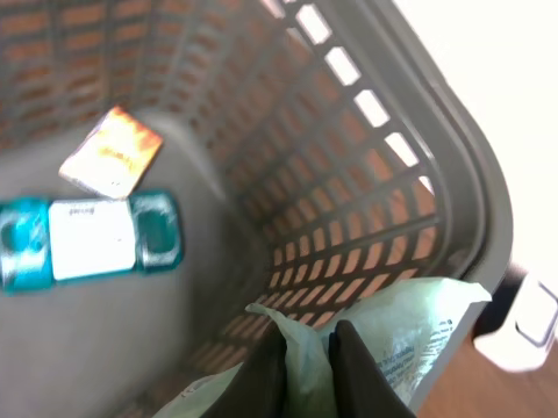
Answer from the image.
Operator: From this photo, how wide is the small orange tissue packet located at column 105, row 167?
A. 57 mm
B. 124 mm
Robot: A
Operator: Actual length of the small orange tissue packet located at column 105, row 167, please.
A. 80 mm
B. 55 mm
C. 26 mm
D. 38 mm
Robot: A
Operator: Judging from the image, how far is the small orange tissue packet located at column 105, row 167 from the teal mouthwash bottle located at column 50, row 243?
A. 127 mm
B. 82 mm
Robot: B
